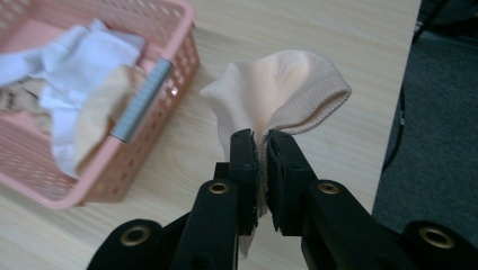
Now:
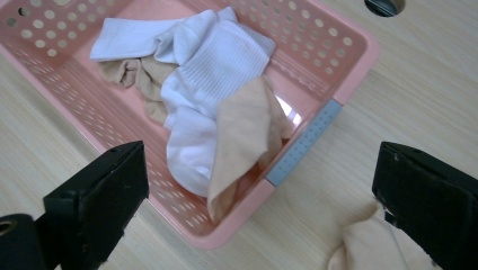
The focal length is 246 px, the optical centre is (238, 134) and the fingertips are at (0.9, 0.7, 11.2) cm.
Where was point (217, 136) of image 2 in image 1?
[80, 118]
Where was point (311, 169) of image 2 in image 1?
[194, 132]
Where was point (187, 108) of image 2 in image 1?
[64, 109]
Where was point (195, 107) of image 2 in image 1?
[74, 107]
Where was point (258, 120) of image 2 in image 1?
[112, 95]
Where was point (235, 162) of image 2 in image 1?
[90, 131]
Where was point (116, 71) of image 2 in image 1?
[2, 99]
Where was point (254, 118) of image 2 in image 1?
[109, 95]
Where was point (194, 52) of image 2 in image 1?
[64, 61]
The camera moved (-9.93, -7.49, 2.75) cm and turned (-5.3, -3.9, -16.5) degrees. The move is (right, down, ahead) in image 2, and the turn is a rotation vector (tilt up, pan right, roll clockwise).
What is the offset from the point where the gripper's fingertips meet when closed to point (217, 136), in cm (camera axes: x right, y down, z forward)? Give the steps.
Same point in image 1: (80, 118)
Lens distortion: small
Corrected for the turn = (80, 118) rotated by (5.3, 3.9, 16.5) degrees = (114, 55)
Parallax in x = 114 - 217 = -103 px
Pixels from centre = 114 - 238 = -124 px
Depth = (focal length * move right - pixels from centre * move ahead) / parallax = (246 * (-9.93) - (-124) * 2.75) / (-103) = (-2442.78 - (-341)) / (-103) = -2101.78 / (-103) = 20.4 cm
Right of the camera = (x - centre x) * depth / focal length = (217 - 238) * 20.4 / 246 = -1.7 cm
Down from the camera = (y - centre y) * depth / focal length = (136 - 134) * 20.4 / 246 = 0.2 cm
From the fingertips = (right, down, depth) - fingertips = (-1.7, 0.2, 20.4) - (0.9, 0.7, 11.2) = (-2.6, -0.5, 9.2) cm
If I closed now, would that point be between the fingertips? no
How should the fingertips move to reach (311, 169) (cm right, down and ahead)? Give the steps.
Same point in image 1: (194, 132)
Lens distortion: small
Corrected for the turn = (194, 132) rotated by (5.3, 3.9, 16.5) degrees = (216, 100)
Parallax in x = 216 - 311 = -95 px
Pixels from centre = 216 - 238 = -22 px
Depth = (focal length * move right - pixels from centre * move ahead) / parallax = (246 * (-9.93) - (-22) * 2.75) / (-95) = (-2442.78 - (-60.5)) / (-95) = -2382.28 / (-95) = 25.1 cm
Right of the camera = (x - centre x) * depth / focal length = (311 - 238) * 25.1 / 246 = 7.4 cm
Down from the camera = (y - centre y) * depth / focal length = (169 - 134) * 25.1 / 246 = 3.6 cm
From the fingertips = (right, down, depth) - fingertips = (7.4, 3.6, 25.1) - (0.9, 0.7, 11.2) = (6.5, 2.9, 13.9) cm
If I closed now, would that point be between the fingertips? no
